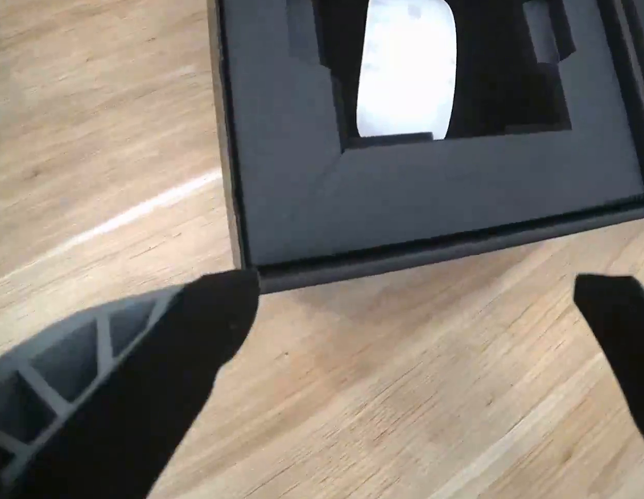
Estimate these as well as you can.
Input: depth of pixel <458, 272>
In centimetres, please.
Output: About 36.8 cm
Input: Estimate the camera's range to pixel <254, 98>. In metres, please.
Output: About 0.198 m
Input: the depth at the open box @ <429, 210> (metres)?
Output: About 0.210 m
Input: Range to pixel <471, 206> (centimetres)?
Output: About 21.5 cm
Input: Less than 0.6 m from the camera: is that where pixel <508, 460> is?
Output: Yes
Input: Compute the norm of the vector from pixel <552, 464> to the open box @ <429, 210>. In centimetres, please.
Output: About 28.1 cm
